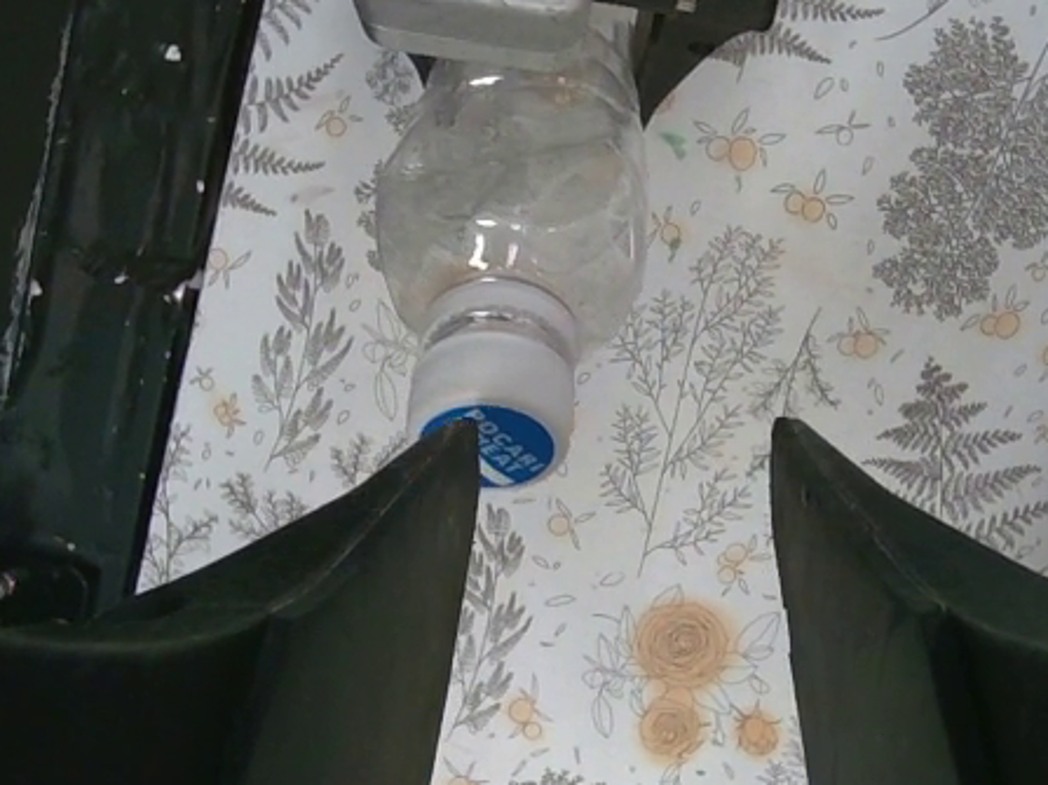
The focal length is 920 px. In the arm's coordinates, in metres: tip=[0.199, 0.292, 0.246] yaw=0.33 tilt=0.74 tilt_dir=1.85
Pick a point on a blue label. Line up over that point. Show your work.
Blue label: pixel (519, 448)
Spot straight below the gripper: (609, 297)
Error right in the picture ≈ -0.019 m
Error up in the picture ≈ -0.005 m
Picture right, in the arm's axes = (cos(yaw), sin(yaw)) = (cos(0.33), sin(0.33)) = (0.946, 0.324)
Picture up, in the arm's axes = (-sin(yaw), cos(yaw)) = (-0.324, 0.946)
Move = error right · picture right + error up · picture up = -0.019 · (0.946, 0.324) + (-0.005) · (-0.324, 0.946) = (-0.016, -0.011) m
Goal = tip + move = (0.199, 0.292) + (-0.016, -0.011) = (0.183, 0.281) m
Distance to move = √((-0.016)² + (-0.011)²) = 0.019 m
Lined up before moving (within 0.02 m)? 0.019 < 0.02, so yes
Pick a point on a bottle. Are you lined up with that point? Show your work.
Bottle: pixel (514, 219)
Spot straight below the gripper: (609, 297)
Error right in the picture ≈ -0.021 m
Error up in the picture ≈ 0.036 m
Picture right, in the arm's axes = (cos(yaw), sin(yaw)) = (cos(0.33), sin(0.33)) = (0.946, 0.324)
Picture up, in the arm's axes = (-sin(yaw), cos(yaw)) = (-0.324, 0.946)
Move = error right · picture right + error up · picture up = -0.021 · (0.946, 0.324) + 0.036 · (-0.324, 0.946) = (-0.032, 0.027) m
Goal = tip + move = (0.199, 0.292) + (-0.032, 0.027) = (0.167, 0.319) m
Distance to move = √((-0.032)² + 0.027²) = 0.042 m
Lined up (within 0.02 m)? 0.042 ≥ 0.02, so no
